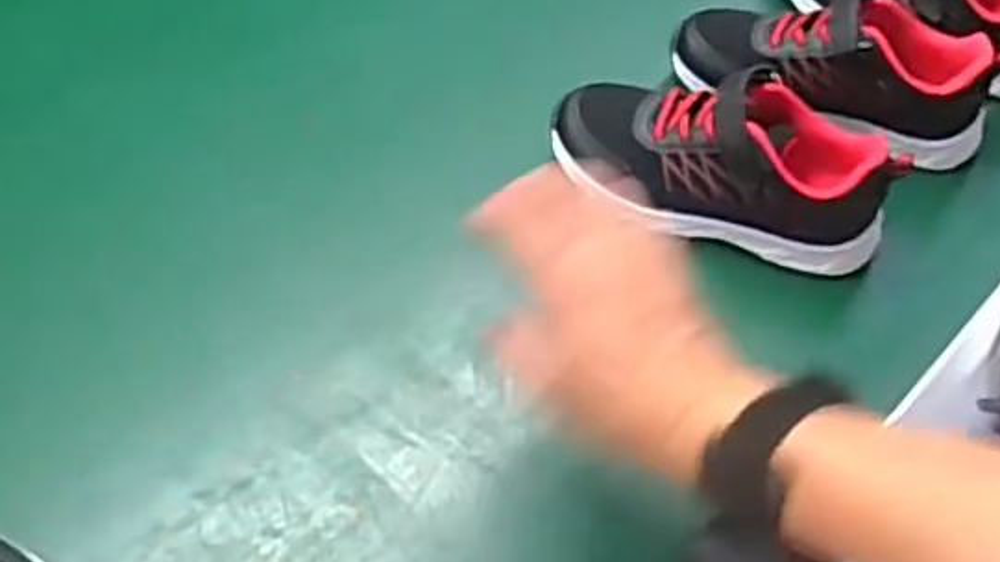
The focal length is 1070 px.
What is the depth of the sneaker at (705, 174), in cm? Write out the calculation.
Opposite edges: (556, 105), (883, 213)
Real size across the line of sight ≈ 19.4 cm
Size in the image = √((883 - 556)² + (213 - 105)²) = 344 px
Depth = focal length · real size / size in the image = 1070 · 19.4 / 344 = 60.3 cm
